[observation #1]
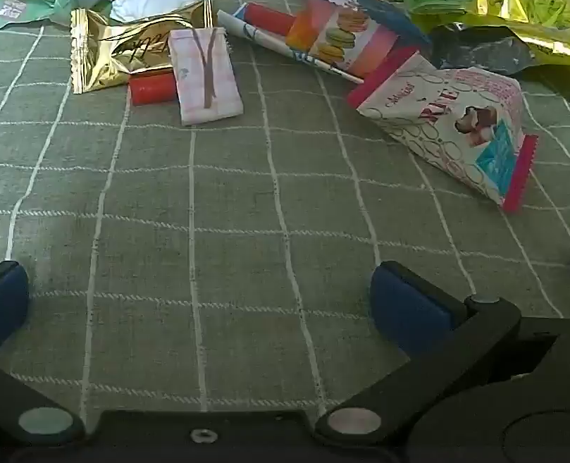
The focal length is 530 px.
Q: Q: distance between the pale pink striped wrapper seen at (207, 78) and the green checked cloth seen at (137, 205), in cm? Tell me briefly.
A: My estimate is 6.7 cm.
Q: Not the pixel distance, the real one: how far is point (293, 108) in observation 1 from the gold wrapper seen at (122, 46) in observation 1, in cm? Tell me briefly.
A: I get 8.2 cm.
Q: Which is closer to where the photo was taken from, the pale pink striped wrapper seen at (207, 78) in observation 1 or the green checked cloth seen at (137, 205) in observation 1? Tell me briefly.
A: The green checked cloth is closer to the camera.
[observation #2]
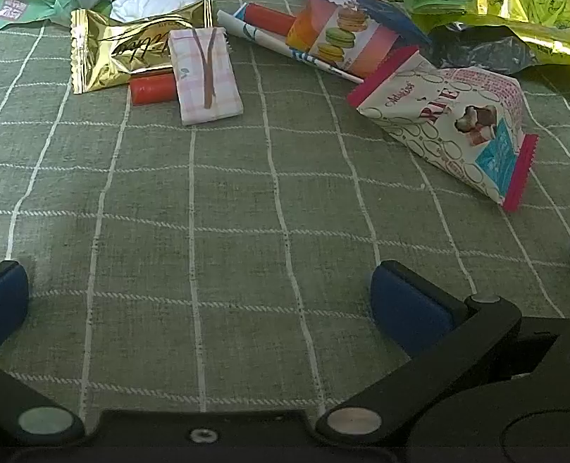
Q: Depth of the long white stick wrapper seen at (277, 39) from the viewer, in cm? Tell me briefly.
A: Roughly 25.3 cm.
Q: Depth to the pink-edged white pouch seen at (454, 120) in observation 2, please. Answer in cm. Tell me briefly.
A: That's 19.4 cm.
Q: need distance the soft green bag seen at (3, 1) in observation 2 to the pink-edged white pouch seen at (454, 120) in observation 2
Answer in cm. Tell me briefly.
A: Close to 24.1 cm.
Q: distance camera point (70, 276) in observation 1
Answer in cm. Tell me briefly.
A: 15.1 cm.
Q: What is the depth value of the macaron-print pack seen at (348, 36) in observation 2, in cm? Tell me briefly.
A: Around 20.9 cm.
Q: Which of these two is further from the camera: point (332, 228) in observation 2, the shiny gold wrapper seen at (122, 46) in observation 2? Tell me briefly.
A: The more distant is the shiny gold wrapper seen at (122, 46) in observation 2.
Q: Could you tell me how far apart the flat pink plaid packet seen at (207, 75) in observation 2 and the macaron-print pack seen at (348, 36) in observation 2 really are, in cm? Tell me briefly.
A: ~6.2 cm
